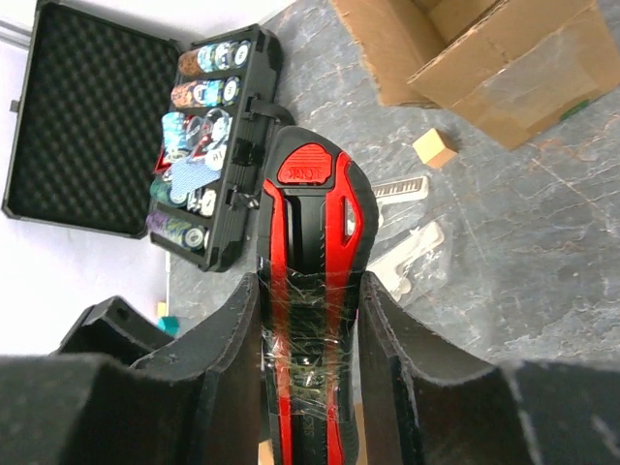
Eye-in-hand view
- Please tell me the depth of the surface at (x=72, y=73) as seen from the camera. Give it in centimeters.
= 63.3
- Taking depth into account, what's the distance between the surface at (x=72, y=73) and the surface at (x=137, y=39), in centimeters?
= 11.1
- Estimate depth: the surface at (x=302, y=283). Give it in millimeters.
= 135
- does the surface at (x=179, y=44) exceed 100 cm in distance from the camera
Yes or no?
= No
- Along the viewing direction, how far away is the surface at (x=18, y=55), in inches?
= 27.1
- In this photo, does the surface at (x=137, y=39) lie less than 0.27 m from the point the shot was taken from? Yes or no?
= No
